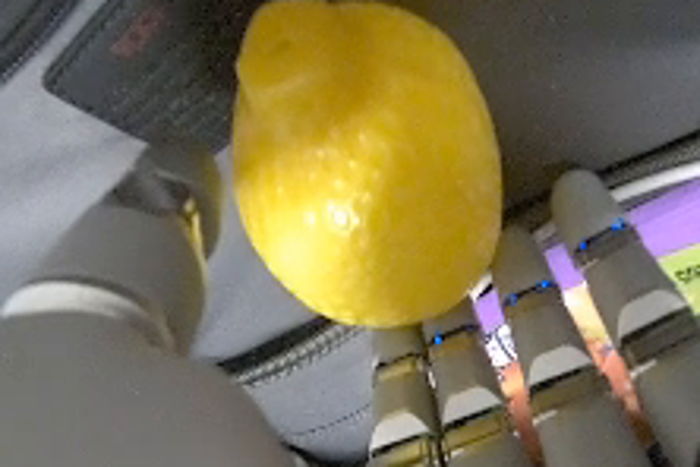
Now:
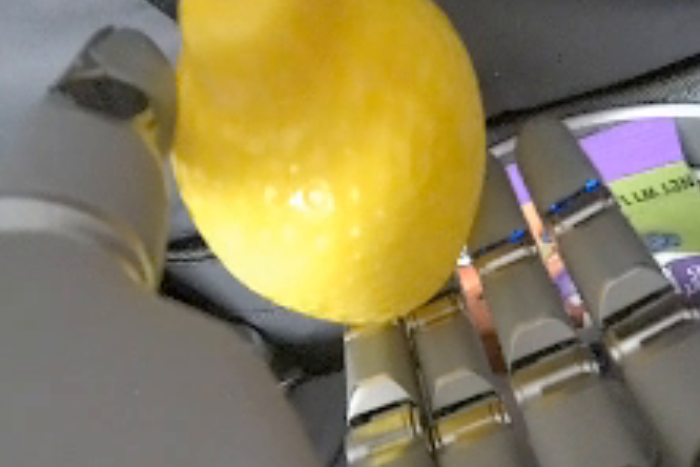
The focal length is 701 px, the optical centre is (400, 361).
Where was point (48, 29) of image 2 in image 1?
[21, 181]
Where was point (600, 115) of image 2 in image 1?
[665, 175]
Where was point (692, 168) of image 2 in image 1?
out of view
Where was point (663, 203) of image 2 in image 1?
out of view
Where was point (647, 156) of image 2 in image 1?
out of view
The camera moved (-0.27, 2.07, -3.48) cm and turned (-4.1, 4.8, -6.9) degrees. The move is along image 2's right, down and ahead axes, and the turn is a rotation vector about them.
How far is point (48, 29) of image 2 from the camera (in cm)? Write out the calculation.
Match in image 1: (21, 181)
Lens distortion: small, but non-square pixels can throw off triangulation
Depth ≈ 19.5 cm
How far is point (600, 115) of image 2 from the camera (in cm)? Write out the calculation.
Match in image 1: (665, 175)
Lens distortion: small, but non-square pixels can throw off triangulation
Depth ≈ 22.0 cm
